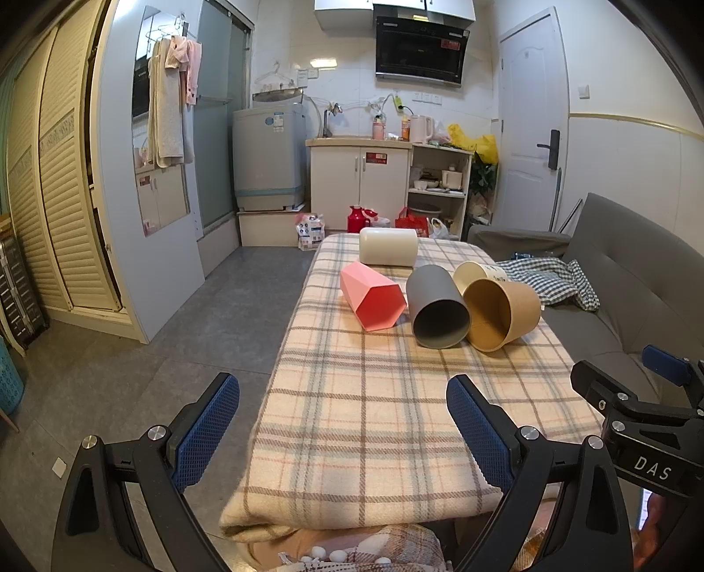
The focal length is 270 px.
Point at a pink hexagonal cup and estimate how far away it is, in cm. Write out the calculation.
Pixel: (377, 300)
Edge pixels: (351, 306), (393, 281)
Size in pixels = √((393 − 351)² + (306 − 281)²) = 49 px
Physical size ≈ 5.7 cm
Depth = focal length × physical size / size in pixels = 270 × 5.7 / 49 = 31.4 cm
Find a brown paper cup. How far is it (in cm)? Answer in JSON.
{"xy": [504, 310], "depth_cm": 34.2}
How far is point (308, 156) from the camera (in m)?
1.882
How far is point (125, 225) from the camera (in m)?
0.801
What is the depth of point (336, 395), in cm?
25.0
